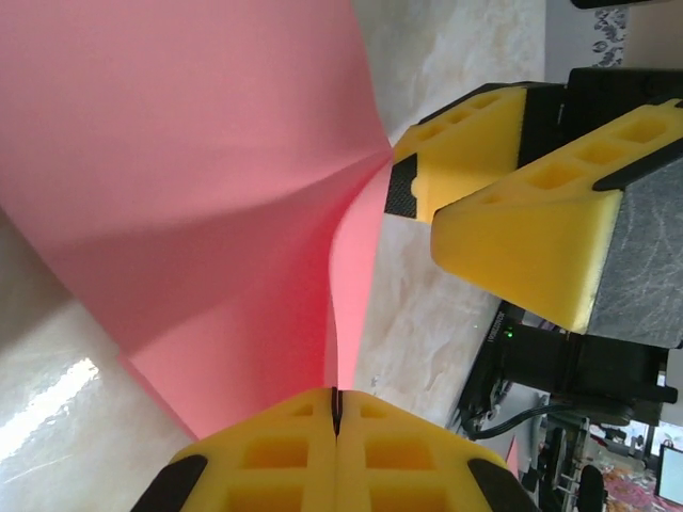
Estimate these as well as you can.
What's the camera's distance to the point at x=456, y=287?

Its depth is about 331 millimetres.

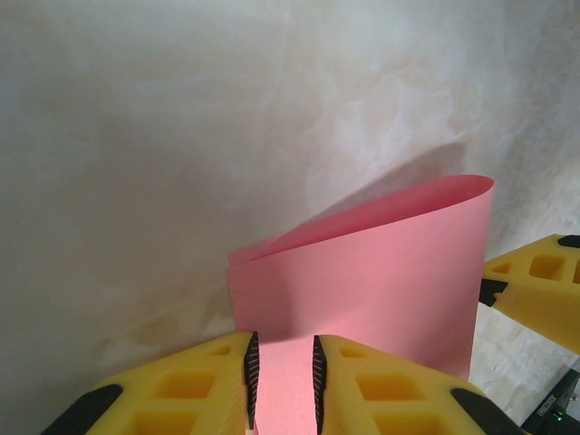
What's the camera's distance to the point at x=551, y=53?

Its depth is about 146 millimetres.

